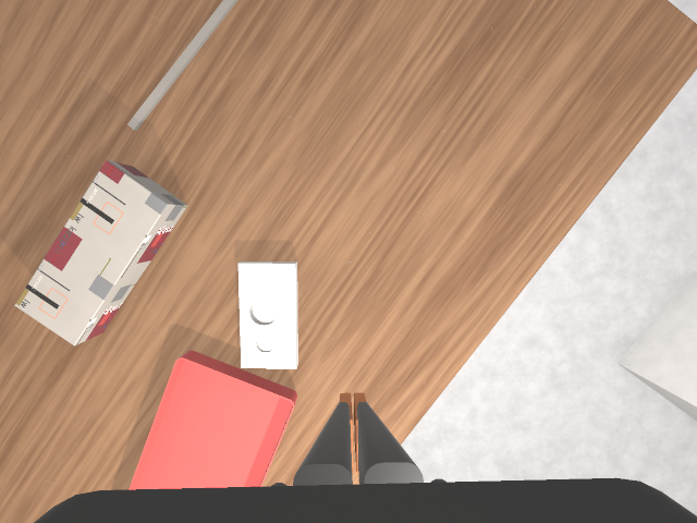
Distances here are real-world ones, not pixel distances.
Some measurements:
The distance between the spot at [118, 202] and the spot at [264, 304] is 0.170 meters.
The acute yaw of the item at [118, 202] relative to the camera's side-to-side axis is 54°.
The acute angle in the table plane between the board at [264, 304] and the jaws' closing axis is 89°.
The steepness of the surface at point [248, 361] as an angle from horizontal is 0°.
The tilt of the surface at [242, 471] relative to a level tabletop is 0°.
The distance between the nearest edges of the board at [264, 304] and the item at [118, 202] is 0.079 meters.
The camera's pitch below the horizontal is 83°.
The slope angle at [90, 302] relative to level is 0°.
